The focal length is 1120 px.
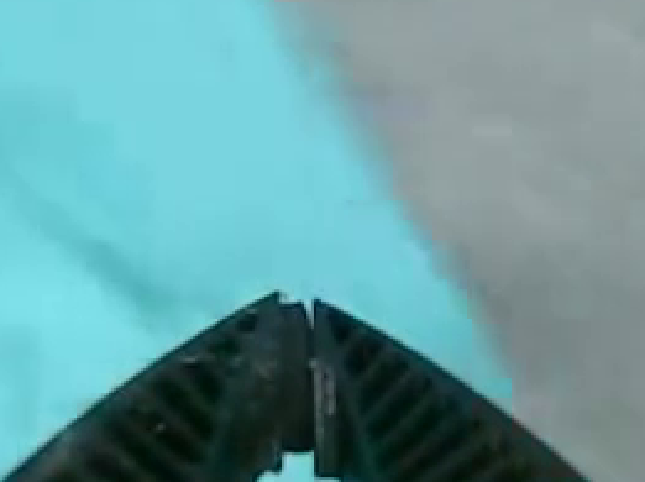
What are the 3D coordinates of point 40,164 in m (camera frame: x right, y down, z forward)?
(-0.057, -0.016, 0.231)

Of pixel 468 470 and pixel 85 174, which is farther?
pixel 85 174

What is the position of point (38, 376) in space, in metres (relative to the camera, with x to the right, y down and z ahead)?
(-0.060, 0.029, 0.244)

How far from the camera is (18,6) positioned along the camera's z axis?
0.727ft

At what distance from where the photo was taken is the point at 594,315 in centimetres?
27.7

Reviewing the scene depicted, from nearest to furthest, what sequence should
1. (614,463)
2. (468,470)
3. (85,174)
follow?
(468,470), (85,174), (614,463)

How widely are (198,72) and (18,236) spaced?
0.05 m

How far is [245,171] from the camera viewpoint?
0.24m

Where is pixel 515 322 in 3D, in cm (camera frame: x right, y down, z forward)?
(4.7, 2.0, 27.1)

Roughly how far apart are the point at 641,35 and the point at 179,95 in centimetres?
10.9

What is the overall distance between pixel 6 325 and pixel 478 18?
4.77 inches

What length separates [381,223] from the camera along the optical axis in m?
0.26

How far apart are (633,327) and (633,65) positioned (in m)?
0.07

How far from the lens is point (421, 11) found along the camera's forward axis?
24.4cm

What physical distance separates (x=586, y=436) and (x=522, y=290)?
0.153 ft

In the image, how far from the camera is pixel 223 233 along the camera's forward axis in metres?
0.25

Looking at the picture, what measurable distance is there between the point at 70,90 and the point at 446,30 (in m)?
0.08

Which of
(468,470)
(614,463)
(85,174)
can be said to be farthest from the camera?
(614,463)

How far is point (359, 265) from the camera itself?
0.26 metres

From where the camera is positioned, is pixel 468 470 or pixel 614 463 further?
pixel 614 463

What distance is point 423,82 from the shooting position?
0.25 meters

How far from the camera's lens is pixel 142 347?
0.25 m
